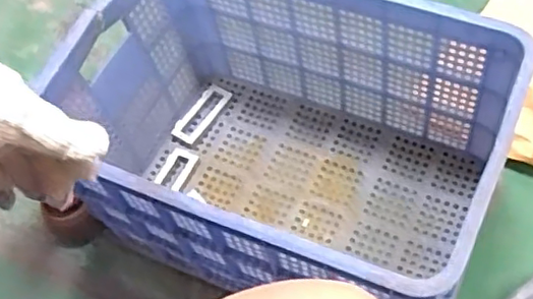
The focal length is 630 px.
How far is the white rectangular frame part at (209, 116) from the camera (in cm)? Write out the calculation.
Edge pixels: (223, 88), (179, 142)
True size ≈ 11.5 cm
Size in the image = √((223 − 179)² + (142 − 88)²) = 70 px
Distance = focal length × true size / size in the image = 630 × 11.5 / 70 = 103.5 cm
